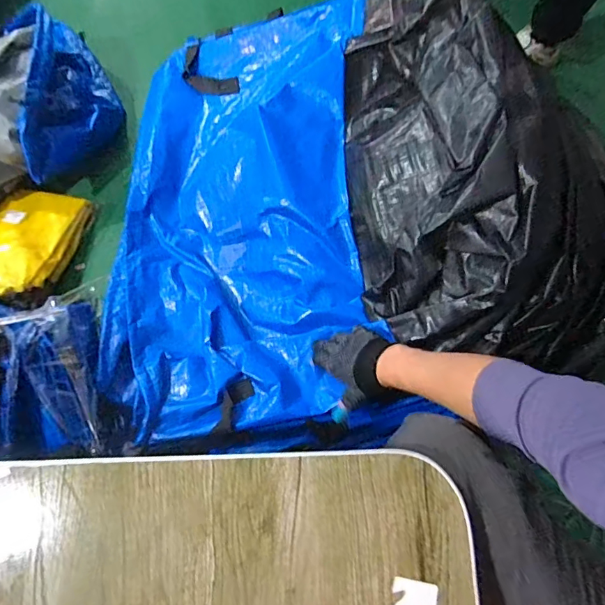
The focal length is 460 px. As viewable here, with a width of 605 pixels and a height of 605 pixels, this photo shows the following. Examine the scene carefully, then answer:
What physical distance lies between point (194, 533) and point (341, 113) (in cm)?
67.4

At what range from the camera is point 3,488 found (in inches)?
15.79

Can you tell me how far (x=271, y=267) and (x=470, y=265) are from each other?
0.328m

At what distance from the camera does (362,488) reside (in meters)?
0.367

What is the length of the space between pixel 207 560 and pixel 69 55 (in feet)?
3.983

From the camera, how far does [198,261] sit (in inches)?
33.59

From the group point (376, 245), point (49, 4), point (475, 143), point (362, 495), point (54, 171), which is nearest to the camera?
point (362, 495)

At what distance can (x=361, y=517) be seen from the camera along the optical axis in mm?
361

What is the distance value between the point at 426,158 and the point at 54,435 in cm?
63.6

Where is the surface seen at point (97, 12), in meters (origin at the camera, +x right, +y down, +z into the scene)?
(-0.529, -0.752, 1.261)

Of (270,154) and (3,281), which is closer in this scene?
(270,154)

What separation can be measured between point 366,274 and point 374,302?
0.168 ft

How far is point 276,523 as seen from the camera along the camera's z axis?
367mm

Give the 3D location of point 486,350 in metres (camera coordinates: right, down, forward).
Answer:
(0.258, 0.068, 0.635)

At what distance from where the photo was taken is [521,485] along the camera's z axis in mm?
383

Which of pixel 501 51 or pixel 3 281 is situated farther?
pixel 3 281

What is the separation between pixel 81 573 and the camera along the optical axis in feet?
1.228

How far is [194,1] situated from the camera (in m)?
1.235

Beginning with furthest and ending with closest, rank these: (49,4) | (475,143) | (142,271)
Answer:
(49,4)
(142,271)
(475,143)

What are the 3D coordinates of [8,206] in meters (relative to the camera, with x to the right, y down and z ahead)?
(-0.599, -0.194, 0.987)

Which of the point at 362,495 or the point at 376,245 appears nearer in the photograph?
the point at 362,495

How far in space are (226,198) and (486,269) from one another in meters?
0.476

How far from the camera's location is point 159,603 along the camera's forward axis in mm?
359
